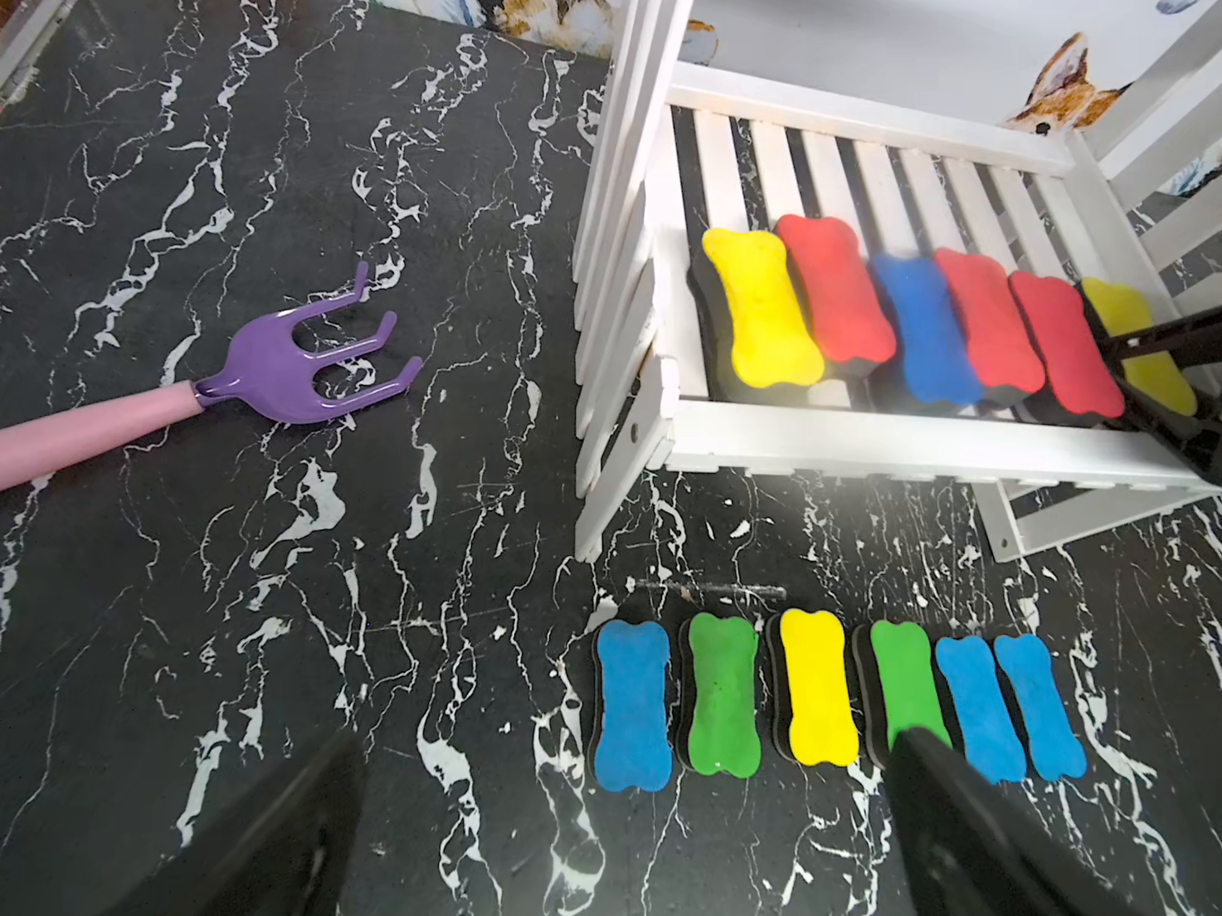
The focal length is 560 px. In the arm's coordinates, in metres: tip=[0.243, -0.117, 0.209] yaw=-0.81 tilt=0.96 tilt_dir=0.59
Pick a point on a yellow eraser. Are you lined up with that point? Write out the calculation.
Yellow eraser: at (776, 356)
Spot straight below the gripper: (530, 748)
Gap right in the picture ≈ 0.068 m
Gap up in the picture ≈ 0.122 m
Picture right, in the arm's axes = (cos(yaw), sin(yaw)) = (cos(-0.81), sin(-0.81)) = (0.689, -0.724)
Picture up, in the arm's axes = (-sin(yaw), cos(yaw)) = (0.724, 0.689)
Move = gap right × picture right + gap up × picture up = 0.068 × (0.689, -0.724) + 0.122 × (0.724, 0.689) = (0.135, 0.035) m
Goal = tip + move = (0.243, -0.117) + (0.135, 0.035) = (0.378, -0.082) m
Length of the move = √(0.135² + 0.035²) = 0.139 m
Lined up (within 0.02 m)? 0.139 ≥ 0.02, so no
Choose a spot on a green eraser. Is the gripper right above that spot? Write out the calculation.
Green eraser: at (721, 639)
Spot straight below the gripper: (530, 748)
Gap right in the picture ≈ 0.094 m
Gap up in the picture ≈ 0.048 m
Picture right, in the arm's axes = (cos(yaw), sin(yaw)) = (cos(-0.81), sin(-0.81)) = (0.689, -0.724)
Picture up, in the arm's axes = (-sin(yaw), cos(yaw)) = (0.724, 0.689)
Move = gap right × picture right + gap up × picture up = 0.094 × (0.689, -0.724) + 0.048 × (0.724, 0.689) = (0.100, -0.035) m
Goal = tip + move = (0.243, -0.117) + (0.100, -0.035) = (0.343, -0.152) m
Length of the move = √(0.100² + (-0.035)²) = 0.106 m
Lined up (within 0.02 m)? 0.106 ≥ 0.02, so no
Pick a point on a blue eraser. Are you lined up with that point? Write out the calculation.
Blue eraser: at (1058, 757)
Spot straight below the gripper: (530, 748)
Gap right in the picture ≈ 0.287 m
Gap up in the picture ≈ -0.004 m
Picture right, in the arm's axes = (cos(yaw), sin(yaw)) = (cos(-0.81), sin(-0.81)) = (0.689, -0.724)
Picture up, in the arm's axes = (-sin(yaw), cos(yaw)) = (0.724, 0.689)
Move = gap right × picture right + gap up × picture up = 0.287 × (0.689, -0.724) + (-0.004) × (0.724, 0.689) = (0.195, -0.211) m
Goal = tip + move = (0.243, -0.117) + (0.195, -0.211) = (0.438, -0.328) m
Length of the move = √(0.195² + (-0.211)²) = 0.287 m
Lined up (within 0.02 m)? 0.287 ≥ 0.02, so no
